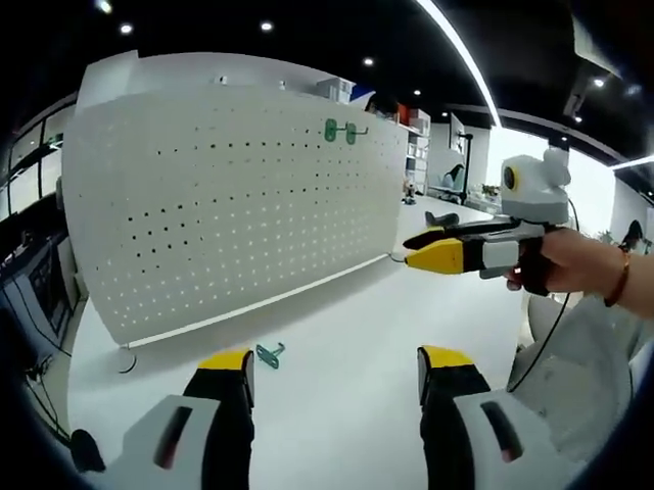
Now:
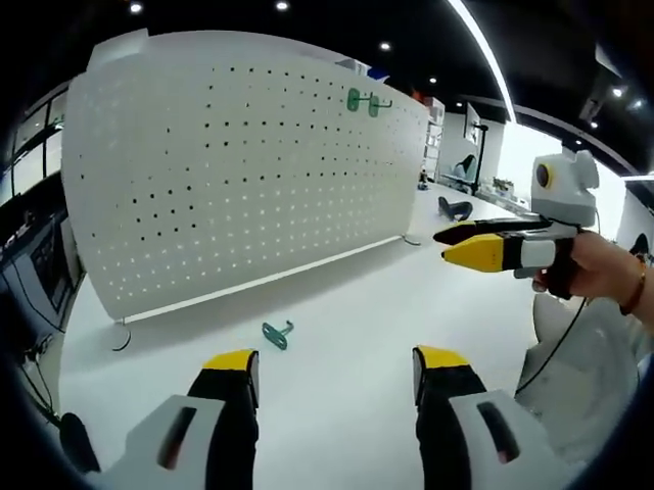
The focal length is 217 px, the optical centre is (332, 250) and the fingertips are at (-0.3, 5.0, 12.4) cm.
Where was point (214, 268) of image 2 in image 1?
[210, 296]
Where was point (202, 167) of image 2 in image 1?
[195, 204]
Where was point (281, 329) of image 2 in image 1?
[273, 350]
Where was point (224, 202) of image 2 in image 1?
[215, 236]
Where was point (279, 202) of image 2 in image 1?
[266, 233]
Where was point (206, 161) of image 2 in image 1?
[198, 199]
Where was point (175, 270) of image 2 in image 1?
[174, 298]
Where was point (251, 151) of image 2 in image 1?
[240, 188]
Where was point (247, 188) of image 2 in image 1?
[236, 222]
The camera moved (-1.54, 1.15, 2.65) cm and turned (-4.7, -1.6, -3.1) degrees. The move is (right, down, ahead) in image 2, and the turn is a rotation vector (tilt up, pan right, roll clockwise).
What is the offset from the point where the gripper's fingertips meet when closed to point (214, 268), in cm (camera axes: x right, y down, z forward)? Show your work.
Same point in image 1: (210, 296)
Lens distortion: too large to triangulate
Estimated depth: about 29.1 cm
Right of the camera: about -17.8 cm
Down from the camera: about 2.9 cm
Offset = (right, down, depth) - fingertips = (-17.8, 2.9, 29.1) - (-0.3, 5.0, 12.4) = (-17.5, -2.1, 16.7) cm
Would closing now pinch that exact spot? no
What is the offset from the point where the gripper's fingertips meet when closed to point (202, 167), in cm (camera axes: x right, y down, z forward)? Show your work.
Same point in image 1: (195, 204)
Lens distortion: too large to triangulate
Estimated depth: about 22.1 cm
Right of the camera: about -16.1 cm
Down from the camera: about -10.2 cm
Offset = (right, down, depth) - fingertips = (-16.1, -10.2, 22.1) - (-0.3, 5.0, 12.4) = (-15.8, -15.2, 9.7) cm
Would closing now pinch that exact spot? no
